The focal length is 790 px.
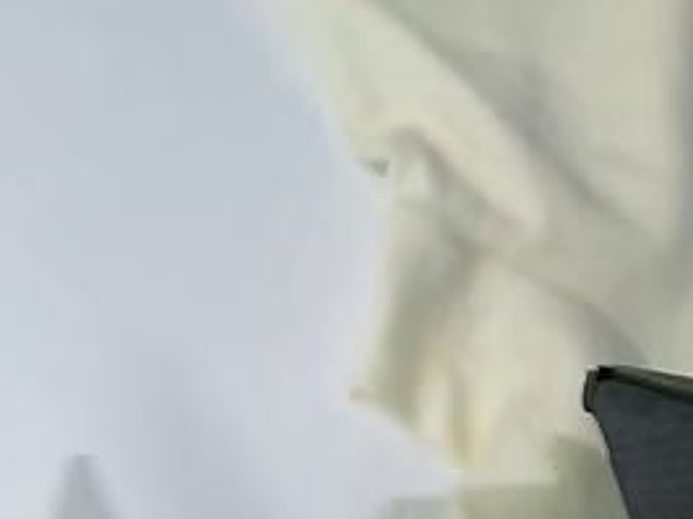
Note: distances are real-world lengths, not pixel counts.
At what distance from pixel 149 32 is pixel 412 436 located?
0.118 metres

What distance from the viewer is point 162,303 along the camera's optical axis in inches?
6.46

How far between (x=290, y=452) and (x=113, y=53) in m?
0.108

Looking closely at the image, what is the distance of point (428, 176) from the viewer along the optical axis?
19.7cm

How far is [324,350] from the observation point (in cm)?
16.7

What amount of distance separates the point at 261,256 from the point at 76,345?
0.045m

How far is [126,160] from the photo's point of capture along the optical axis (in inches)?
7.13

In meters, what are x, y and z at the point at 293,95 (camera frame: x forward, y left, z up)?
(0.199, 0.013, 0.039)

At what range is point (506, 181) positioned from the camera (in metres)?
0.199

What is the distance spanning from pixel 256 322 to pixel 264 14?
8.8 centimetres

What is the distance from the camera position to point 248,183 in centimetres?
18.4

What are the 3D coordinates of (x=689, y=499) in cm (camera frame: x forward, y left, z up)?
(8.2, -3.5, -2.5)

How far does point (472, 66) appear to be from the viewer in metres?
0.214

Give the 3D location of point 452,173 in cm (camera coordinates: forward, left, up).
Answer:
(19.9, -2.5, 2.0)

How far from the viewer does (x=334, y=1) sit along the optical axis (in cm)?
22.0

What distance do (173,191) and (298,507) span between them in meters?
0.077

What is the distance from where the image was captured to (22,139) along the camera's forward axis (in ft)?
0.586
